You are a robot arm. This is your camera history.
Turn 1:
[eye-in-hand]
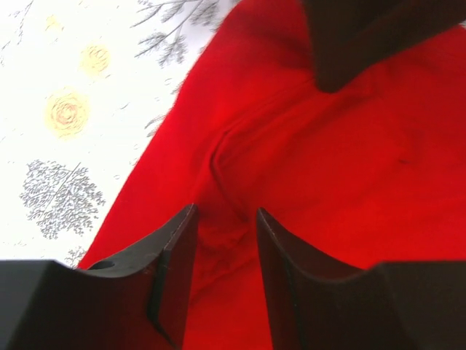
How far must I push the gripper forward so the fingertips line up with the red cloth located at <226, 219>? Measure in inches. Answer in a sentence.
Moving straight along its axis, the tool tip reaches the level of the red cloth located at <226, 219> after 0.6 inches.
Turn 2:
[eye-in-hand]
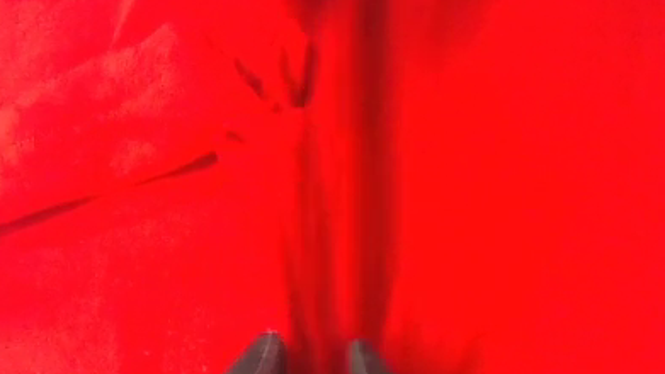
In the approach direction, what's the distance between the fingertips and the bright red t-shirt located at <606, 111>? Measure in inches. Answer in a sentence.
The gripper's remaining advance to be level with the bright red t-shirt located at <606, 111> is 1.5 inches.
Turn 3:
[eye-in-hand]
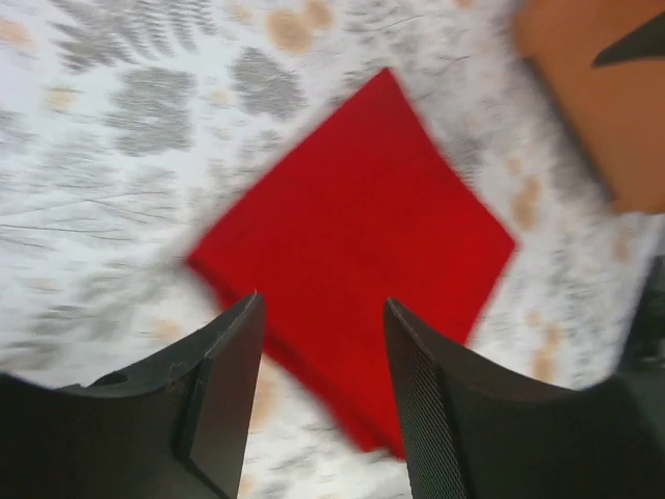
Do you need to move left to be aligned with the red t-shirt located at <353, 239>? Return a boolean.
false
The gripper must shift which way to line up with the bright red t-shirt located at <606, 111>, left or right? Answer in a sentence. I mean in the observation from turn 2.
Relative to the gripper, the bright red t-shirt located at <606, 111> is on the right.
